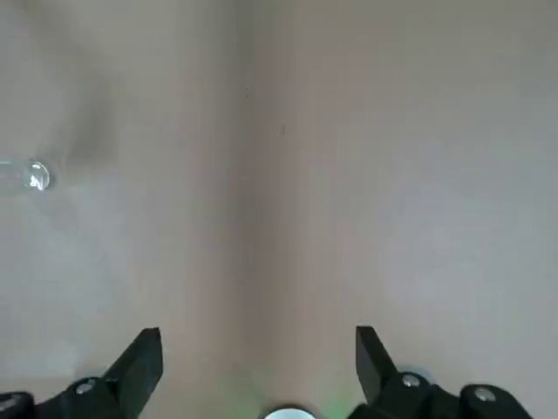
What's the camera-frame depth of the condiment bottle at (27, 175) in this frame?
About 64.1 centimetres.
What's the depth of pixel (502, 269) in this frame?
About 66.1 centimetres.
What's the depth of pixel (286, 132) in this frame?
About 62.6 centimetres.
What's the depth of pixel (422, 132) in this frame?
About 62.4 centimetres.
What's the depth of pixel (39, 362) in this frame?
About 69.8 centimetres.
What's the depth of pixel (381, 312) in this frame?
About 67.6 centimetres.
